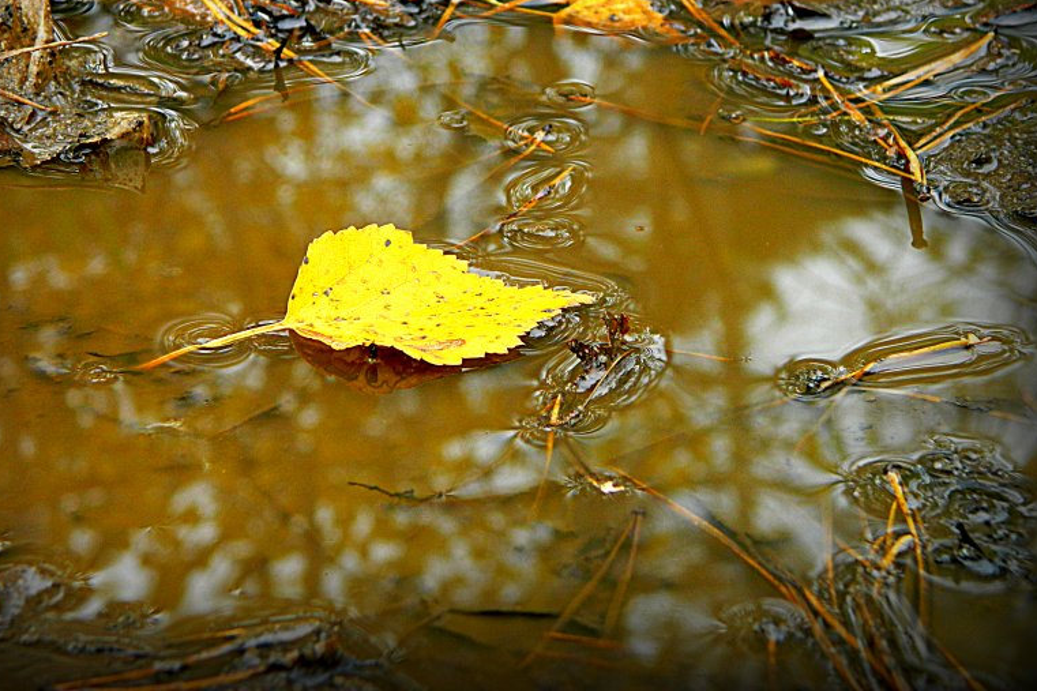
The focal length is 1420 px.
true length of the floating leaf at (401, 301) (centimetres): 7.3
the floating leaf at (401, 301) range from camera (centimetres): 22.8
